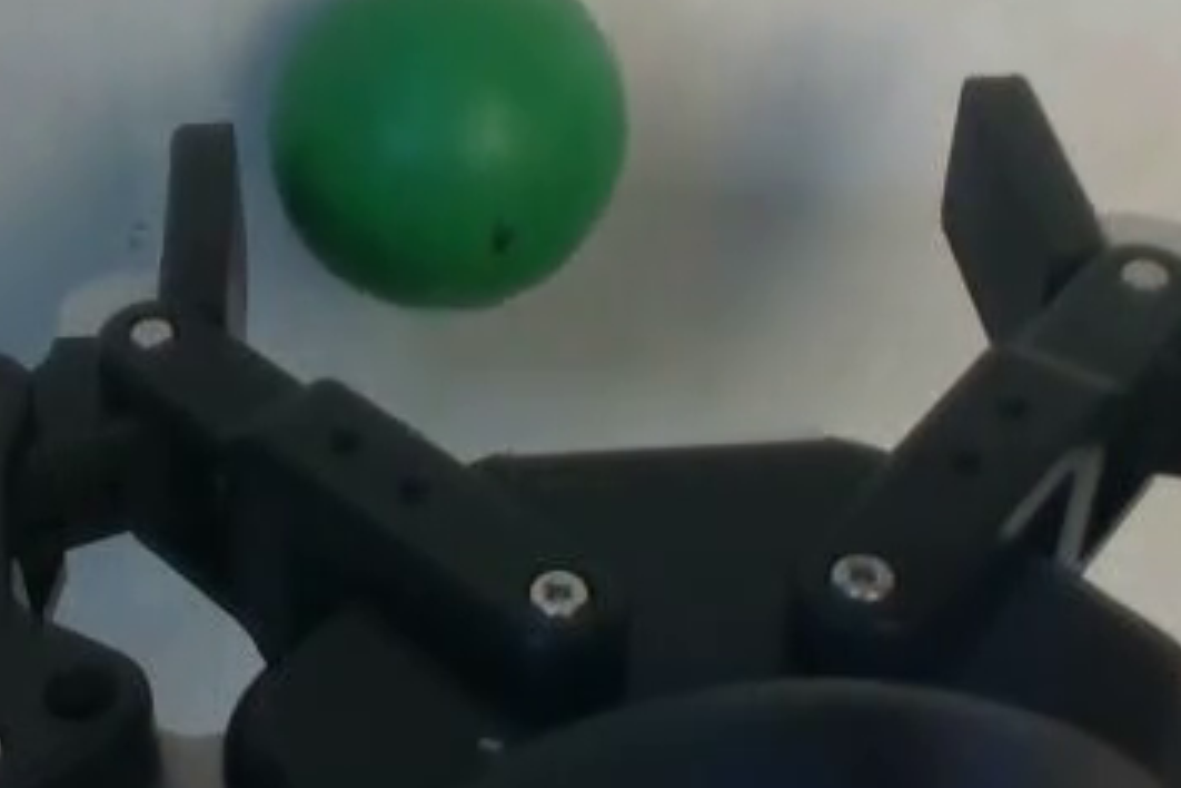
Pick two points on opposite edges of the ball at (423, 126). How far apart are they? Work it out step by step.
Physical size ≈ 4.3 cm
Opposite edges: (271, 126), (628, 126)
Size in pixels = 628 - 271 = 357 px
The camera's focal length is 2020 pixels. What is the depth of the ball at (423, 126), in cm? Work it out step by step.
Depth = focal length × physical size / size in pixels = 2020 × 4.3 / 357 = 24.3 cm
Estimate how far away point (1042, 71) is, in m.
0.275
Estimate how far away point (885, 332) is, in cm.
30.1
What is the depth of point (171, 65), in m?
0.269
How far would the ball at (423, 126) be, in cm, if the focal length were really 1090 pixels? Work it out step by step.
Depth = focal length × physical size / size in pixels = 1090 × 4.3 / 357 = 13.1 cm
